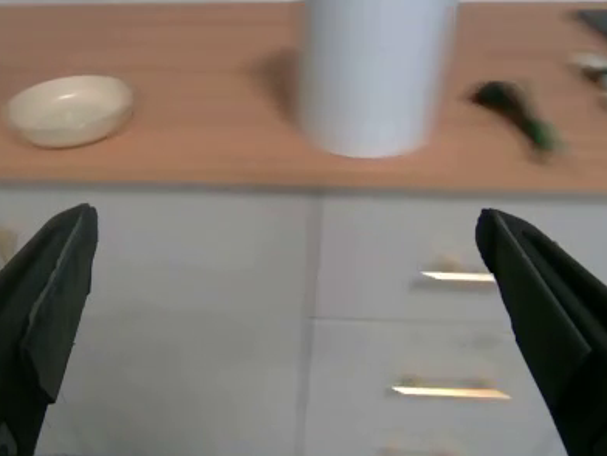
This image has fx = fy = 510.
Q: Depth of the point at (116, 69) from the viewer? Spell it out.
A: Sixty-seven centimetres.
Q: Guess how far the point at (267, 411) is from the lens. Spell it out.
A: Eighty-three centimetres.
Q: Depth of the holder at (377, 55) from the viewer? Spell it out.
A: Forty-four centimetres.
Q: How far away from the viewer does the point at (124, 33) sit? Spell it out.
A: Seventy-eight centimetres.
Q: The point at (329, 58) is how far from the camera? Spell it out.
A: Forty-six centimetres.
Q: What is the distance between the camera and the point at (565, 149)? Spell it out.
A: Fifty-five centimetres.
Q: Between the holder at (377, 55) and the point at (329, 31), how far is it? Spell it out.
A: Five centimetres.
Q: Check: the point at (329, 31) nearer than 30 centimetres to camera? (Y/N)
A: N.
